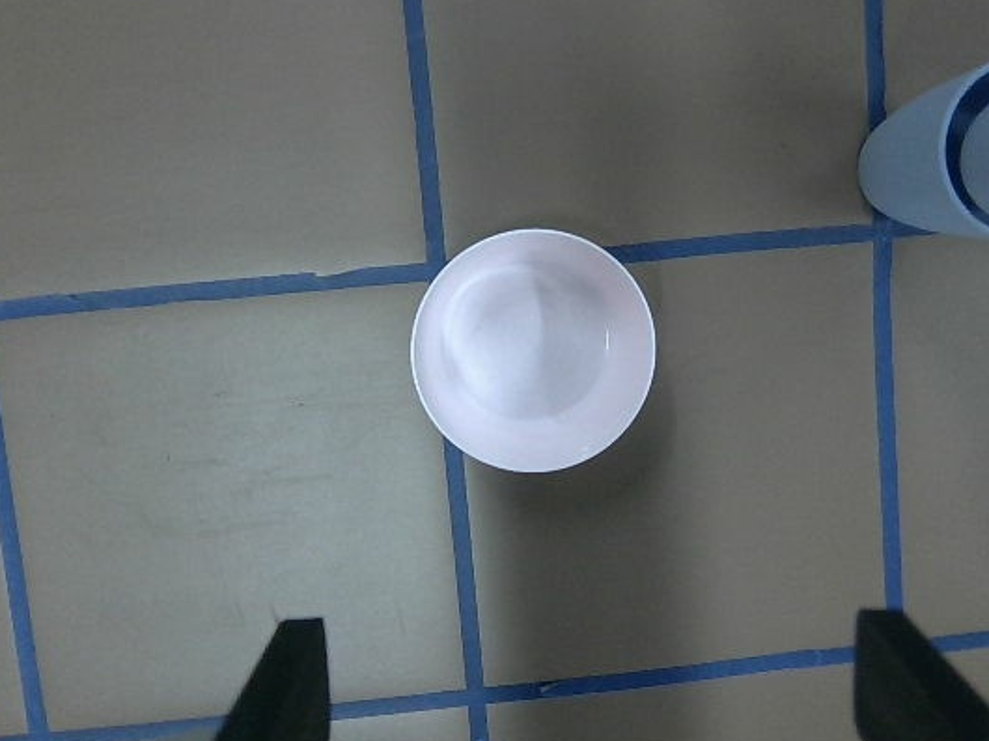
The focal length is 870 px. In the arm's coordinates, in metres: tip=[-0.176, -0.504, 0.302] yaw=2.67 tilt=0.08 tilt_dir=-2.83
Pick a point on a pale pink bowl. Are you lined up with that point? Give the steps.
Pale pink bowl: at (536, 348)
Where the gripper would land: (514, 397)
Error right in the image ≈ 0.012 m
Error up in the image ≈ 0.026 m
Image right, in the arm's axes = (cos(yaw), sin(yaw)) = (cos(2.67), sin(2.67)) = (-0.891, 0.454)
Image up, in the arm's axes = (-sin(yaw), cos(yaw)) = (-0.454, -0.891)
Move = error right × image right + error up × image up = 0.012 × (-0.891, 0.454) + 0.026 × (-0.454, -0.891) = (-0.022, -0.018) m
New position = tip + move = (-0.176, -0.504) + (-0.022, -0.018) = (-0.198, -0.522) m
Distance to move = √((-0.022)² + (-0.018)²) = 0.028 m
Lined up (within 0.02 m)? 0.028 ≥ 0.02, so no
